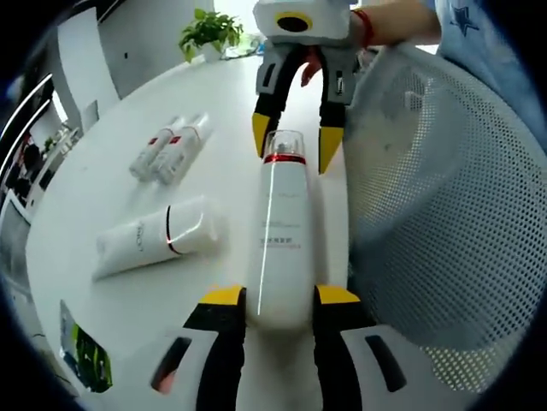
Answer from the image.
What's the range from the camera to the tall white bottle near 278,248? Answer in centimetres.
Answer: 10.4
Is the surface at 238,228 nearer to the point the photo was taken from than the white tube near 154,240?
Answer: No.
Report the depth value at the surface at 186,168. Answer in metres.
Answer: 0.202
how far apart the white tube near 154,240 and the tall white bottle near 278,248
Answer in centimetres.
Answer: 10.0
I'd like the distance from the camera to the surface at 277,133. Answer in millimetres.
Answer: 164
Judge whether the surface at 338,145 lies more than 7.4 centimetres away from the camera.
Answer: Yes.
